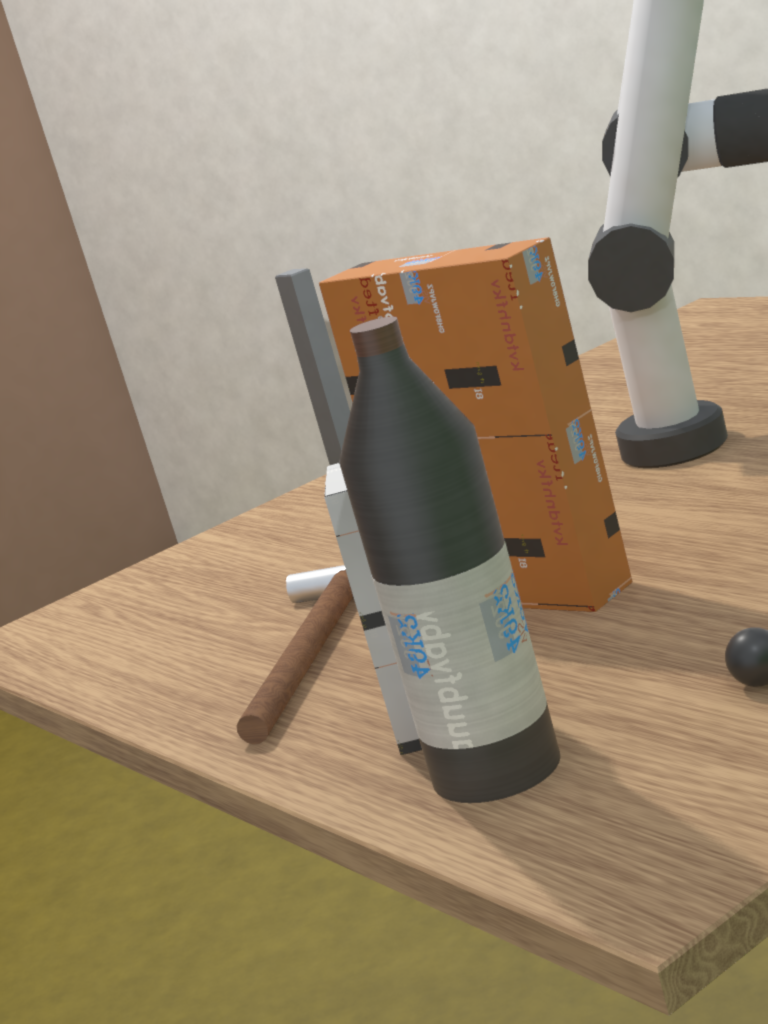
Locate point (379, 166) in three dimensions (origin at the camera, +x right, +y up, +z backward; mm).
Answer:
(-11, 867, -4089)

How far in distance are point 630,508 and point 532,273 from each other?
1.135ft

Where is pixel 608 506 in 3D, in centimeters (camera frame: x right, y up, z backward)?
(18.0, 0.4, -130.7)

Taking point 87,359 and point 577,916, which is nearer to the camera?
point 577,916

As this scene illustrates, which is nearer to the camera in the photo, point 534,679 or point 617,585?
point 534,679

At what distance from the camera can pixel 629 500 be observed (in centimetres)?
152.8

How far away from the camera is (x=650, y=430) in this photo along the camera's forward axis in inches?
62.97

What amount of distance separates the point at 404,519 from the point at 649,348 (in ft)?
2.14

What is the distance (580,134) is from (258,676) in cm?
267.9

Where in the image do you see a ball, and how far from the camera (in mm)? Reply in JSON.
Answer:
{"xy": [748, 656], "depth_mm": 1078}

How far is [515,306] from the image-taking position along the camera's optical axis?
1224 mm

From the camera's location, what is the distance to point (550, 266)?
1.25 meters

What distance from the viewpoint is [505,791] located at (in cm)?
104.5

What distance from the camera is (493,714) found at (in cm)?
103.0

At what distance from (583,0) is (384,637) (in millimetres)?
2847

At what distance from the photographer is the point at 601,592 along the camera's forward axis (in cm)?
130.1

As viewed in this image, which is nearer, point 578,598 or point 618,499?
point 578,598

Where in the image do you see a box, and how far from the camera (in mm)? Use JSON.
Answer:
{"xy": [512, 399], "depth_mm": 1262}

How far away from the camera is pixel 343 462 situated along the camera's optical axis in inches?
39.74
